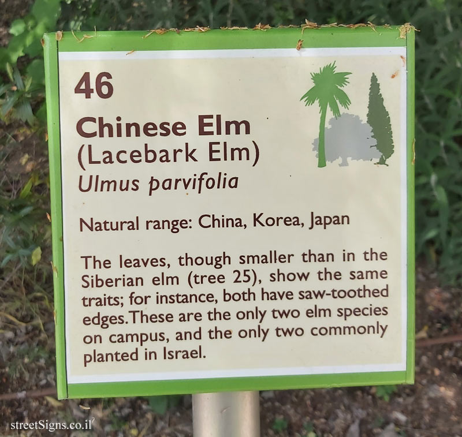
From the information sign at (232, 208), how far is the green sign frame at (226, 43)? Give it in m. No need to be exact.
0.11 m
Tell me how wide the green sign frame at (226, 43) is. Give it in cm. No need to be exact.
25 cm
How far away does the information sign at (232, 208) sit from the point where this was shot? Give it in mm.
434 mm
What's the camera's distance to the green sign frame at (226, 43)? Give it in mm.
430 mm
